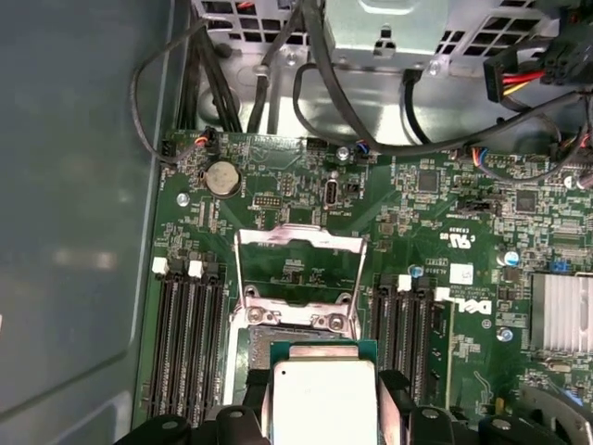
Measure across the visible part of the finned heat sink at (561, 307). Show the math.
Real size ≈ 4.2 cm
Endpoints: (561, 274), (561, 351)
Size in the image = 351 − 274 = 77 px
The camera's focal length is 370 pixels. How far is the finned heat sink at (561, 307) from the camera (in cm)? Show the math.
Depth = focal length × real size / size in the image = 370 × 4.2 / 77 = 20.2 cm
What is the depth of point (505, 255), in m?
0.205
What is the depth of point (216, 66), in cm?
23.6
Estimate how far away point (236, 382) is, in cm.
21.2
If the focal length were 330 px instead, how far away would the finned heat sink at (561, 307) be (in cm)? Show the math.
Depth = focal length × real size / size in the image = 330 × 4.2 / 77 = 18.0 cm
